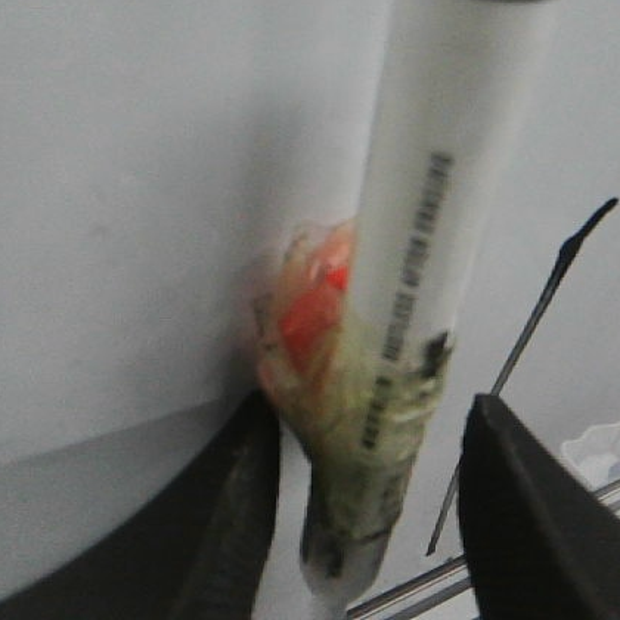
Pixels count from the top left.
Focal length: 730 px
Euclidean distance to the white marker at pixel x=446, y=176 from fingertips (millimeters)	56
